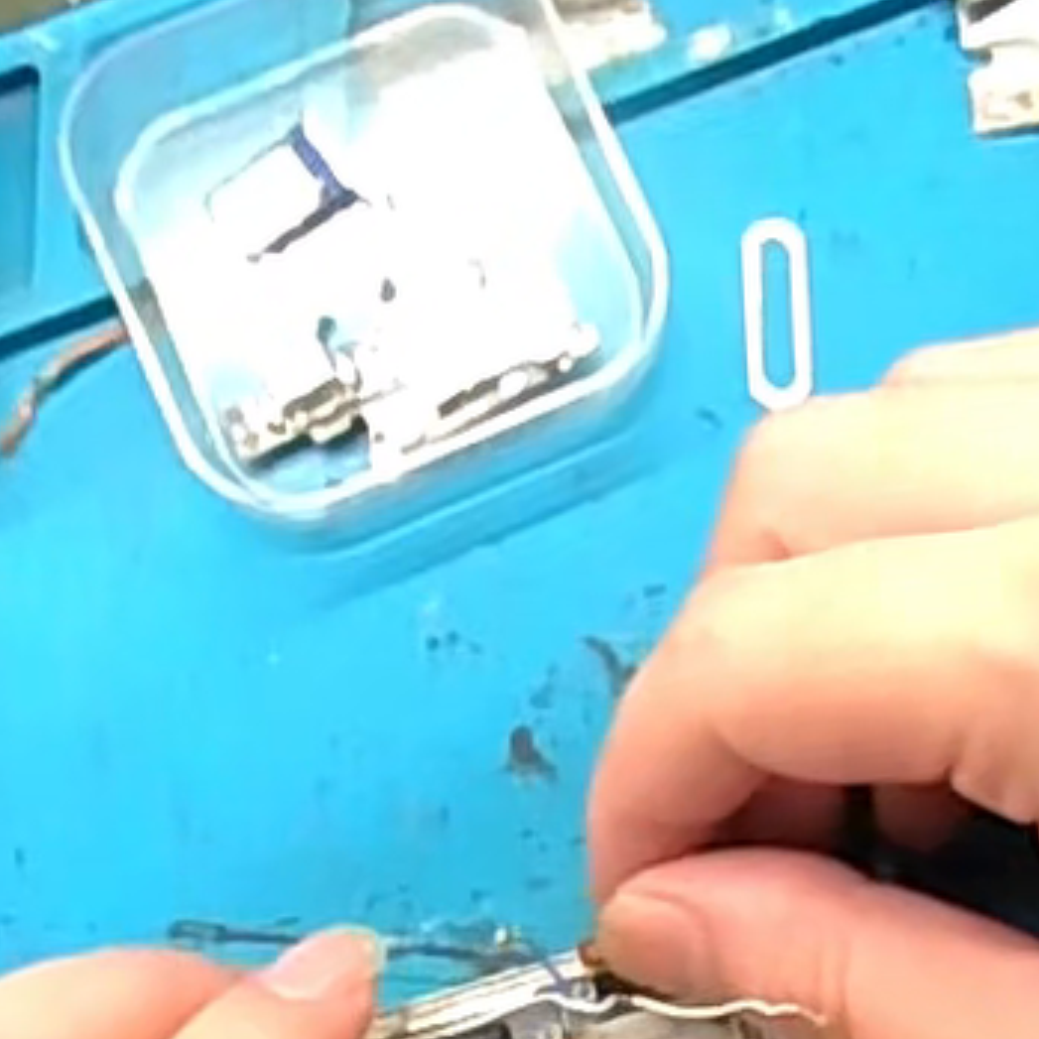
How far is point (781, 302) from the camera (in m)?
0.232
